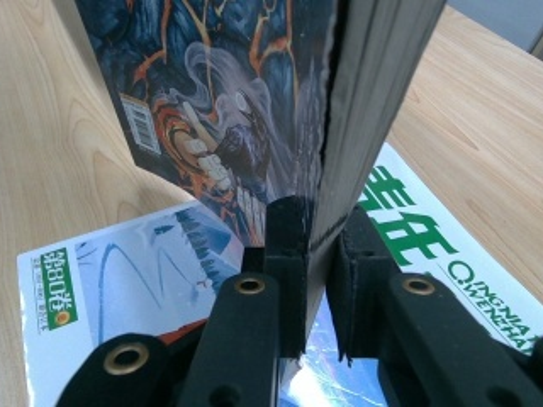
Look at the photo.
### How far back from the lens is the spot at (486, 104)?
13.9 inches

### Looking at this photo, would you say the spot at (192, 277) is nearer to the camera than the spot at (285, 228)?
no

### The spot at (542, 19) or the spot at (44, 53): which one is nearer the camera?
the spot at (44, 53)

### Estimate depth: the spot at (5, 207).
9.8 inches

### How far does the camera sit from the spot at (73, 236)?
9.3 inches

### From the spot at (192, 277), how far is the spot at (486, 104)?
12.7 inches

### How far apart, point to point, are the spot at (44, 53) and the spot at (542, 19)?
61.3 inches

